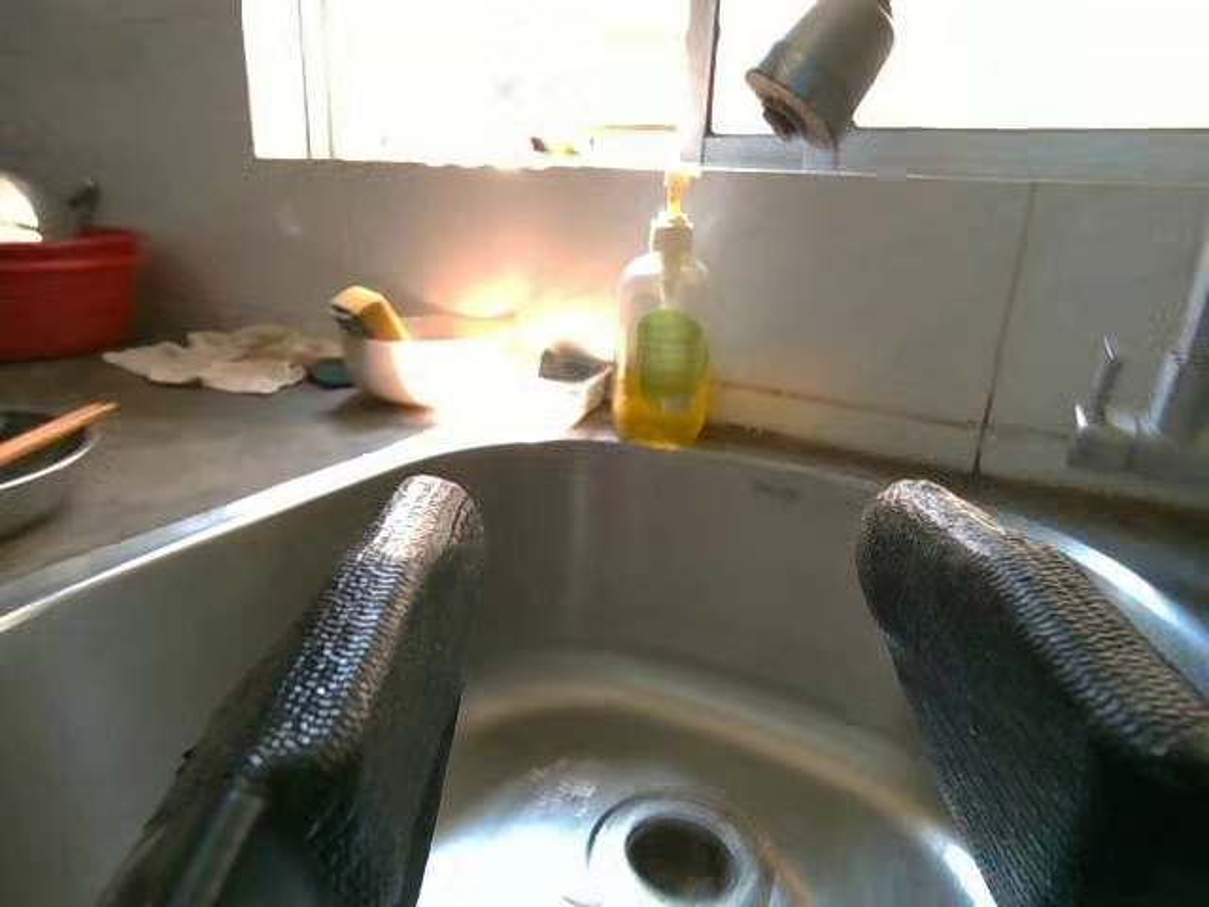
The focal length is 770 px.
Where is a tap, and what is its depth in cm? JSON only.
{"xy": [1147, 443], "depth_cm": 36.8}
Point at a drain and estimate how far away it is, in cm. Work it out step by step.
Pixel: (677, 855)
Edge pixels: (628, 858), (732, 858)
Size in pixels = 732 - 628 = 104 px
Real size ≈ 6.3 cm
Distance from the camera = focal length × real size / size in pixels = 770 × 6.3 / 104 = 46.6 cm
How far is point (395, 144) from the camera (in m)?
0.90
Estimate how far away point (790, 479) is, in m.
0.52
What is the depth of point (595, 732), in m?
0.55
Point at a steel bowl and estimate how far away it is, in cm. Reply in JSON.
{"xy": [34, 482], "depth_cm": 35.1}
